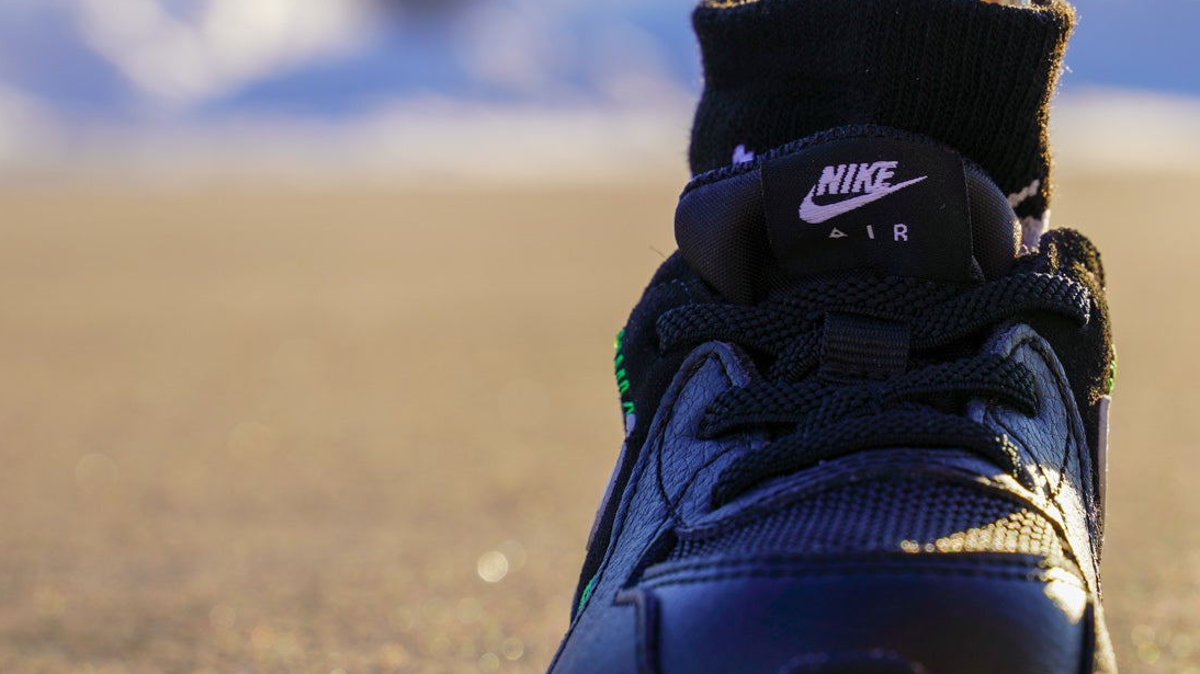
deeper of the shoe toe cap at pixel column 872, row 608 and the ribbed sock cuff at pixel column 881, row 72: The ribbed sock cuff.
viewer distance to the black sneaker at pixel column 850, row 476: 39.9 cm.
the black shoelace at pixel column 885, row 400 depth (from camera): 42.3 cm.
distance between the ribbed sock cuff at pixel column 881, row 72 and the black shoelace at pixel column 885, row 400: 5.9 cm.
